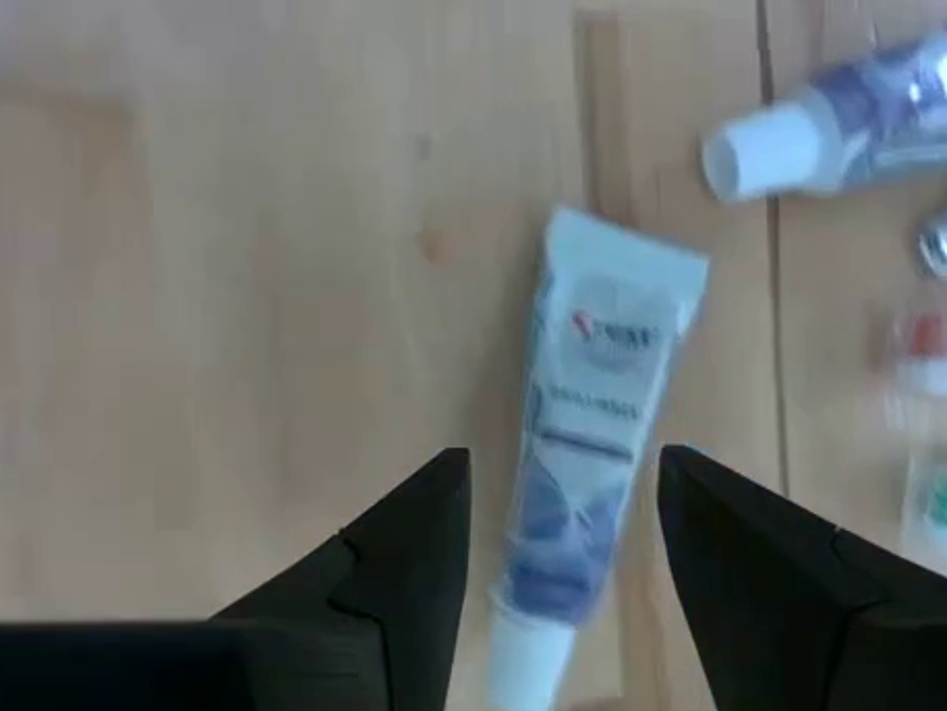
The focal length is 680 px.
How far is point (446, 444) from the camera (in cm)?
14.4
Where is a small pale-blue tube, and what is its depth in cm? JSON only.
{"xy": [581, 467], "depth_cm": 13.5}
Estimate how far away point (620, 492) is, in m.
0.137
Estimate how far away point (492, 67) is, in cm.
13.8
